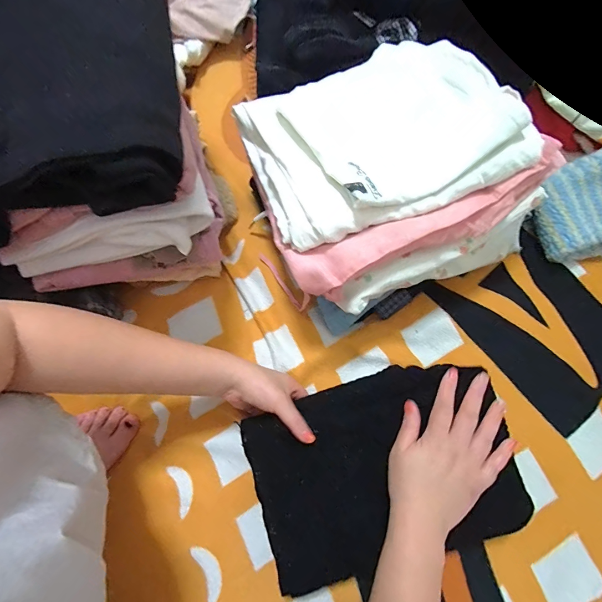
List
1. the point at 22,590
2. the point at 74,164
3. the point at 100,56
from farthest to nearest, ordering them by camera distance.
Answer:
the point at 100,56 > the point at 74,164 > the point at 22,590

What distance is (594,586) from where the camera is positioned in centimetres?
35.5

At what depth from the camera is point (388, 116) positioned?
0.358 metres

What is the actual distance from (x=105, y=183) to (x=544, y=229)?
0.520 metres

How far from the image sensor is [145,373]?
310 millimetres

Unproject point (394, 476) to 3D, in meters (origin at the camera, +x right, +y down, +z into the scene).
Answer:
(0.092, 0.173, 0.327)

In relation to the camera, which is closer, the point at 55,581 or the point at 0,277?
the point at 55,581

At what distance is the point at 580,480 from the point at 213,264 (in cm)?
52.0

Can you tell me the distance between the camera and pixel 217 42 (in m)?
0.592

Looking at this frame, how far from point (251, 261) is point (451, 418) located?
327mm

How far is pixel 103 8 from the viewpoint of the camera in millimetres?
295

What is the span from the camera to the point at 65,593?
0.185 meters

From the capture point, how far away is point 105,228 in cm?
33.1

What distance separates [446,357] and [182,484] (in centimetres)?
37.3

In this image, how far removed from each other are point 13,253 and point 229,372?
246mm

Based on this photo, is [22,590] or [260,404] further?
[260,404]

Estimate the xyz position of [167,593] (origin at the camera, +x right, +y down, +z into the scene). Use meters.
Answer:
(-0.155, 0.340, 0.386)

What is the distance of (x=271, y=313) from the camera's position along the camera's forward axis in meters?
0.455

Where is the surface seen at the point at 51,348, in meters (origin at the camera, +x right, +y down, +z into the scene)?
(-0.194, 0.037, 0.258)

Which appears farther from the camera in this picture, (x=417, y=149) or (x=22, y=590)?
(x=417, y=149)

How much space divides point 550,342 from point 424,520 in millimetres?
294

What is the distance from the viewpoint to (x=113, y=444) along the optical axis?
44.4 cm

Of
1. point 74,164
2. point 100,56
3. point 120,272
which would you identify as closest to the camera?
point 74,164
